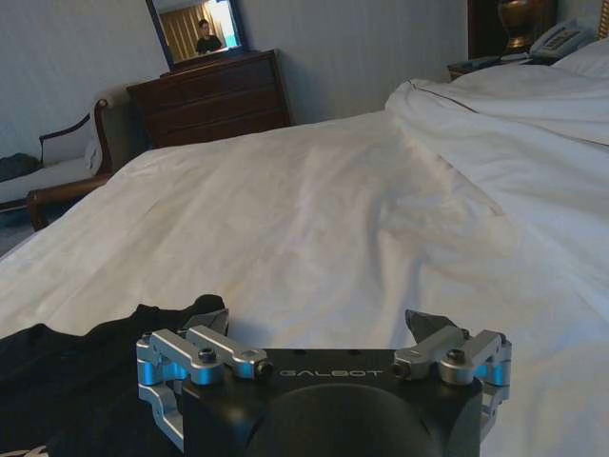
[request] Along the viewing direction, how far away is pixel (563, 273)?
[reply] It's roughly 42.9 centimeters from the lens.
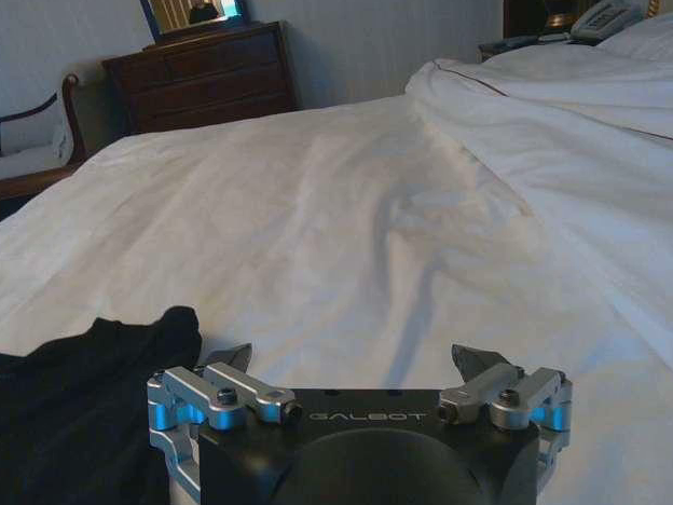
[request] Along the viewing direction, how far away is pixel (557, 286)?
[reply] It's roughly 44.3 centimeters from the lens.
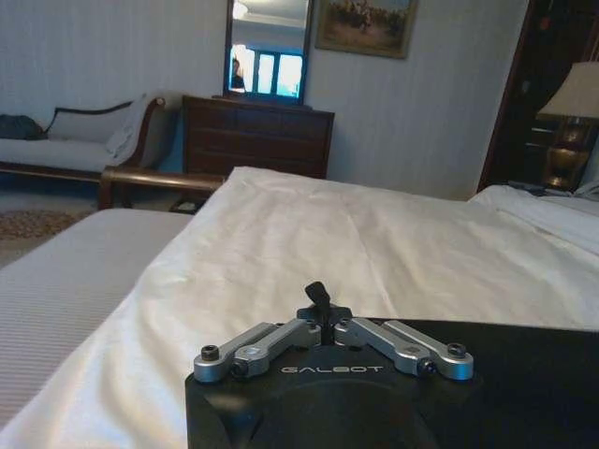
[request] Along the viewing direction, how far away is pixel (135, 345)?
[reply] It's roughly 43.0 centimeters from the lens.
